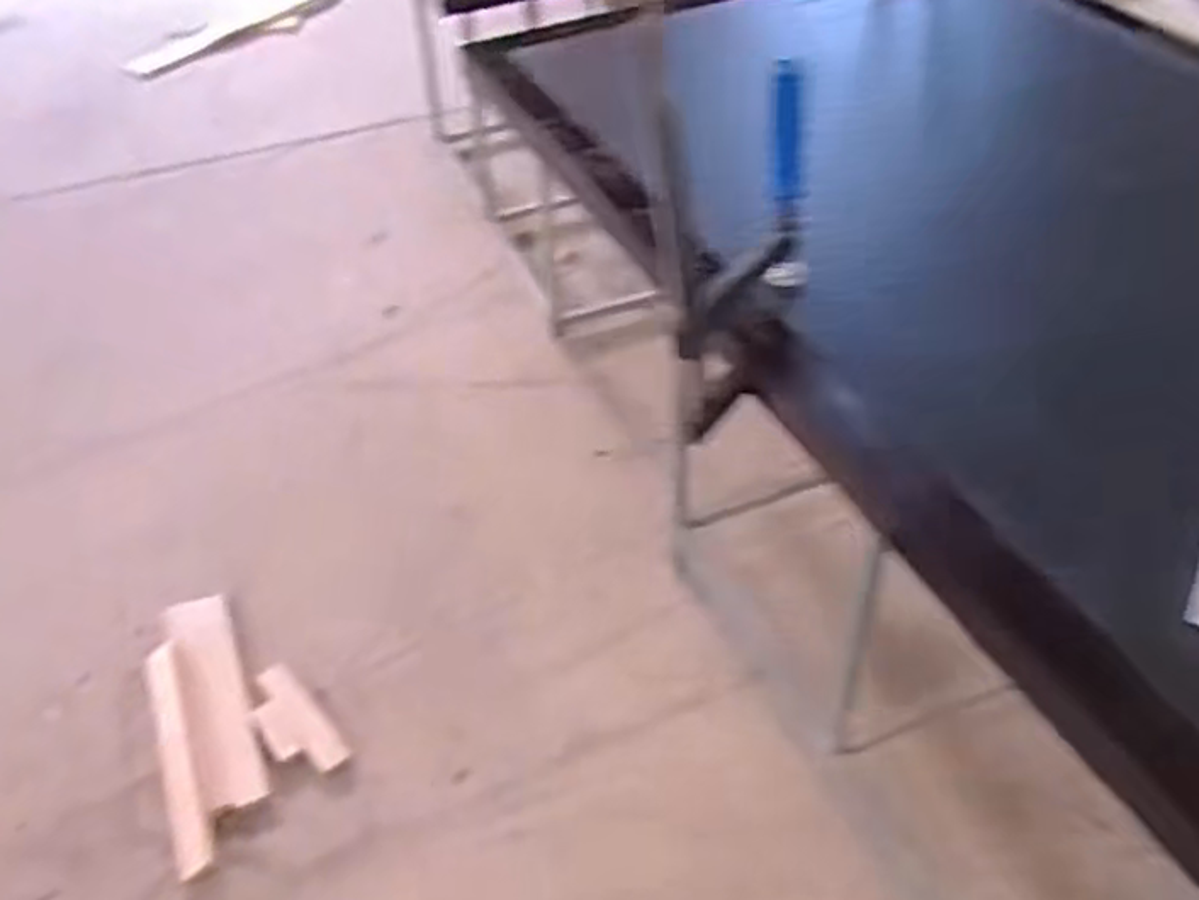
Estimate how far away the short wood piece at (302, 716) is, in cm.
174.1
